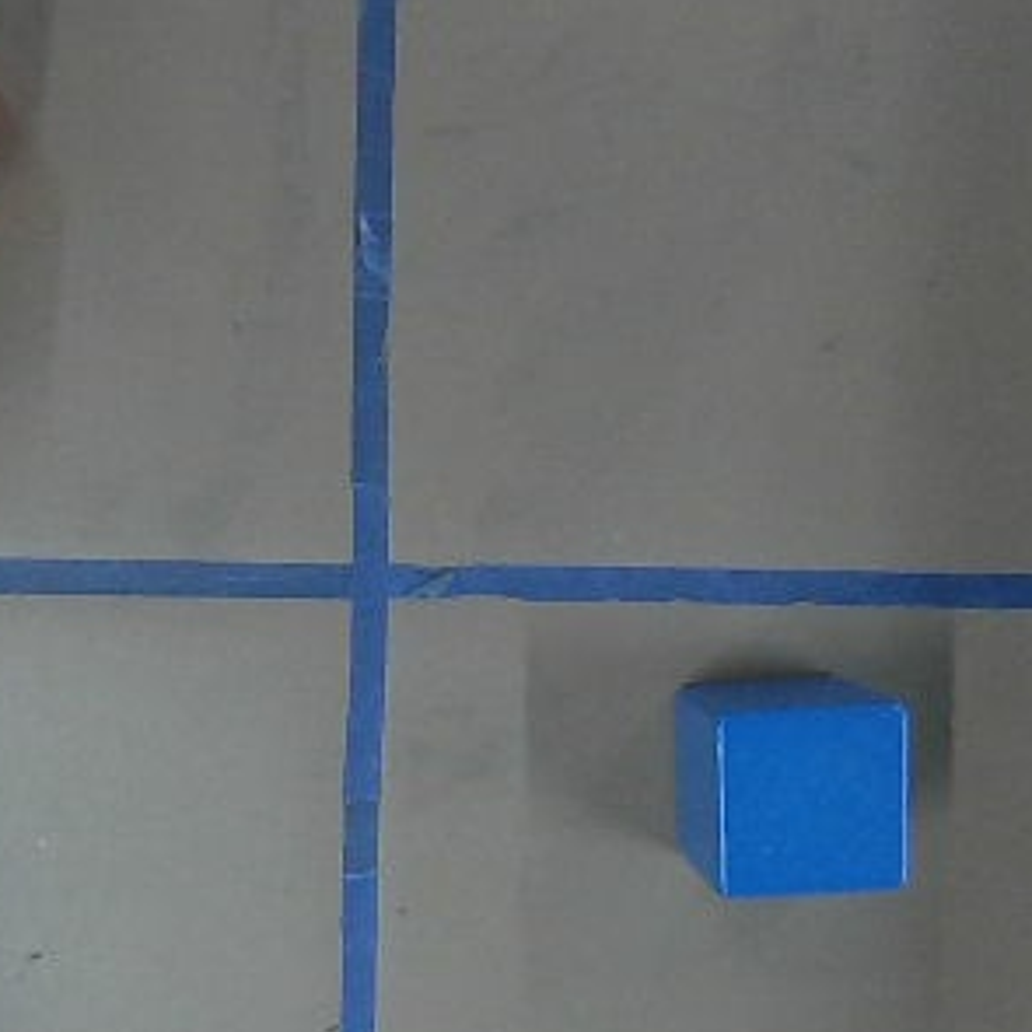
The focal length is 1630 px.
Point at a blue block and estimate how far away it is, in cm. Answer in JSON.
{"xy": [785, 764], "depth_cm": 40.9}
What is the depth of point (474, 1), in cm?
42.3
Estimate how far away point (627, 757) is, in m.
0.458
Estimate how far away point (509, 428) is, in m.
0.442
